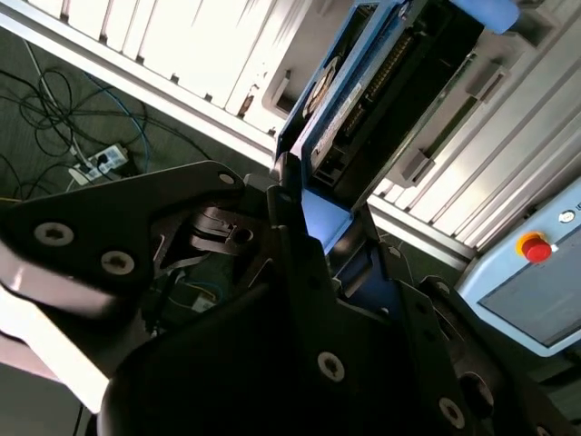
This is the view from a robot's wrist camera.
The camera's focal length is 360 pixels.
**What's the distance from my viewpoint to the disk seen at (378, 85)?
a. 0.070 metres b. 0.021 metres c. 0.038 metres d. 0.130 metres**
d

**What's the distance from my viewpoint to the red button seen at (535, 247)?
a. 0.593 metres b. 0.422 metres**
b

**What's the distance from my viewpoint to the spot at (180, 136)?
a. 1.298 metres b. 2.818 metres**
a

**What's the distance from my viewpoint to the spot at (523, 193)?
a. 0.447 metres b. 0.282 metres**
a

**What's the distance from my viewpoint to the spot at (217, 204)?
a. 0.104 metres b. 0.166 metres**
a

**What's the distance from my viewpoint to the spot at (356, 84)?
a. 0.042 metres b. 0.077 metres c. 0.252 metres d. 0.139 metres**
d

